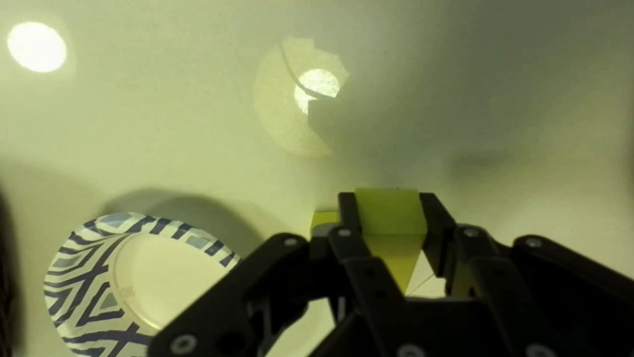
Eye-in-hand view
| the block at (392, 216) distance from lens | 16cm |
| the point at (321, 199) range from camera | 23cm |
| the point at (321, 199) to the block at (392, 216) dist | 8cm |
| the point at (88, 72) z-depth | 21cm |
